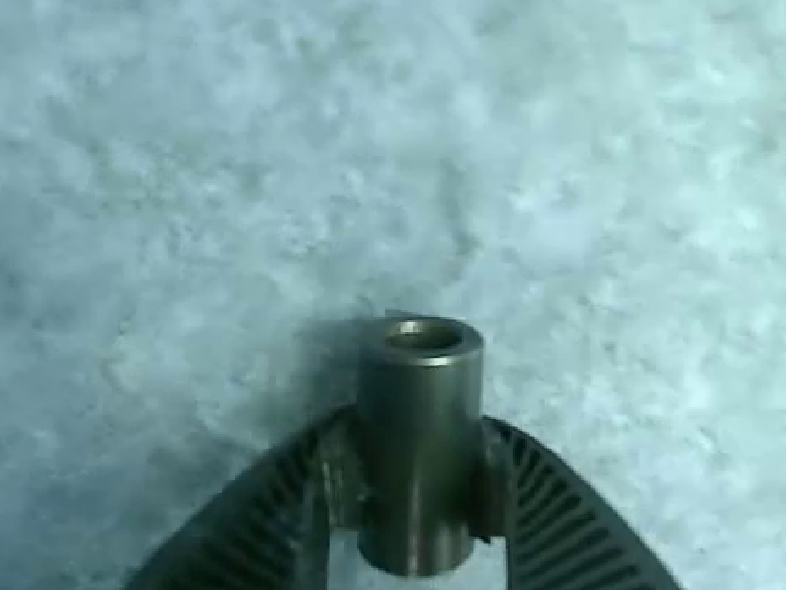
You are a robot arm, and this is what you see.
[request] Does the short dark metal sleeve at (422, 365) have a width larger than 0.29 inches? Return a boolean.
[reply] true
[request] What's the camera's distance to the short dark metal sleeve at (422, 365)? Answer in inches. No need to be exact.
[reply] 4 inches
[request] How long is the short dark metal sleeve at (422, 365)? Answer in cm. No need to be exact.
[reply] 4 centimetres
